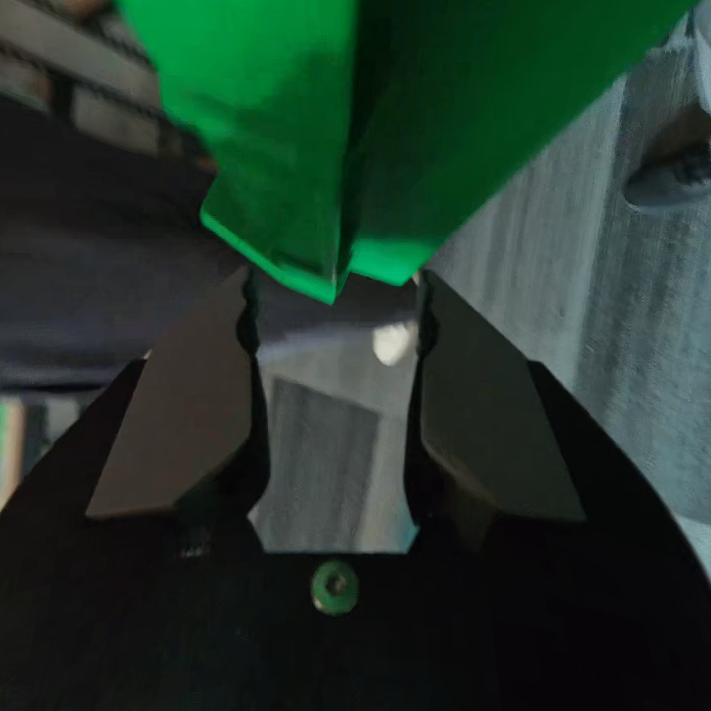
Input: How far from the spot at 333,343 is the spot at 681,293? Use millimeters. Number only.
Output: 871
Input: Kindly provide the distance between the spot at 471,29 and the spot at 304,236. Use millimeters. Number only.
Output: 80
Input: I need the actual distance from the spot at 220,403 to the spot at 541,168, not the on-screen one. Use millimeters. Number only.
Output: 1054
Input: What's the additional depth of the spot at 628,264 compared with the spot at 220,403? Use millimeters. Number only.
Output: 763
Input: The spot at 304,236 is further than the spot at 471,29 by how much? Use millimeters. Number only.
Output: 66
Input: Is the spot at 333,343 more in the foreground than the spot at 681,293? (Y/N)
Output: N
